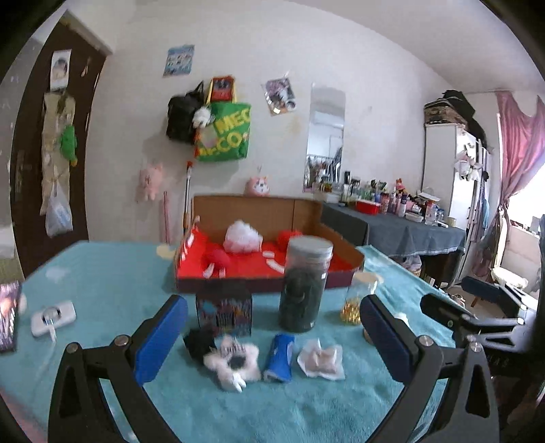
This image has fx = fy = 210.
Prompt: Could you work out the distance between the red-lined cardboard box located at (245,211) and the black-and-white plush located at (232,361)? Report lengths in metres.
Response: ~0.433 metres.

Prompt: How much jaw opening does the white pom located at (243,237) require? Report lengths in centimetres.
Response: ~9.4 centimetres.

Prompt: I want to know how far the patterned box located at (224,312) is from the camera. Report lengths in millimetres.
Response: ~236 millimetres.

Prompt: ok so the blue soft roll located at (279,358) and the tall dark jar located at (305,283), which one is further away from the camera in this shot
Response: The tall dark jar.

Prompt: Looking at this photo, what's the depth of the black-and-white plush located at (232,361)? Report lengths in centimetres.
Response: ~18.8 centimetres.

